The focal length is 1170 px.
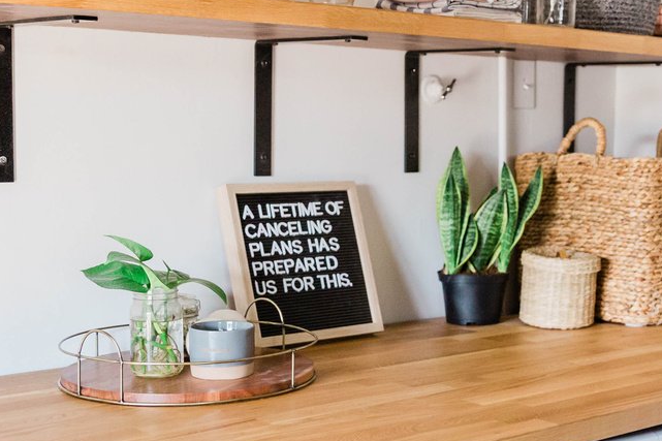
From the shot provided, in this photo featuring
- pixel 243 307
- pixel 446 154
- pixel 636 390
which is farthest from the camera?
pixel 446 154

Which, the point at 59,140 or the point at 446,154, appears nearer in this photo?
the point at 59,140

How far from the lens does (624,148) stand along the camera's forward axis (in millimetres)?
2694

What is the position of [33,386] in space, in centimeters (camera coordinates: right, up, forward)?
(-43, -24, 175)

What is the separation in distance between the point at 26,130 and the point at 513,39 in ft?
2.62

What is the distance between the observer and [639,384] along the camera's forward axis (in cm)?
175

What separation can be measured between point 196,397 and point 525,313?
871mm

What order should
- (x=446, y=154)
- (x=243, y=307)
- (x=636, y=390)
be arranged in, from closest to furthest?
(x=636, y=390) → (x=243, y=307) → (x=446, y=154)

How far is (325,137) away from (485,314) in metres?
0.47

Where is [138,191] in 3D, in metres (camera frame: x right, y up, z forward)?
(-0.31, 0.05, 1.95)

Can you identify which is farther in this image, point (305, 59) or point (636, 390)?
point (305, 59)

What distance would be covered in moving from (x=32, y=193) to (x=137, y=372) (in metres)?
0.33

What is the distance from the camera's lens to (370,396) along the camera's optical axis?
1701 mm

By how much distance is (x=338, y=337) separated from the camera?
6.94 feet

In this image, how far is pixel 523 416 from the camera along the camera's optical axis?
5.15ft

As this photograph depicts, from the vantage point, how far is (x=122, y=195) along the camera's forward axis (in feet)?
6.33

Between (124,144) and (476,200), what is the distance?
0.82 metres

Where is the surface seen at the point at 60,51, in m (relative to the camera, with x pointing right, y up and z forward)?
(-0.41, 0.26, 1.85)

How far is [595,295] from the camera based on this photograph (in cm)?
231

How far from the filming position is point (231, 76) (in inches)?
80.6

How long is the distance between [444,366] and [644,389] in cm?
34

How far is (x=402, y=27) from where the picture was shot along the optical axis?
1.82 meters
